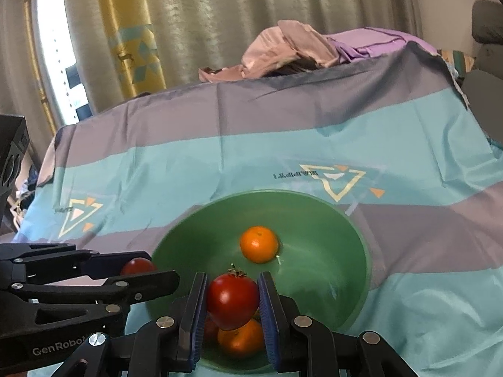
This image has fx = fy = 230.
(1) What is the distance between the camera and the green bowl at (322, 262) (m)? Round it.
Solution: 0.24m.
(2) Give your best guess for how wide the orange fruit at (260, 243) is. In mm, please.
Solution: 46mm.
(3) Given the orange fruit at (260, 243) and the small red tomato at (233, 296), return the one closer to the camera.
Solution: The small red tomato.
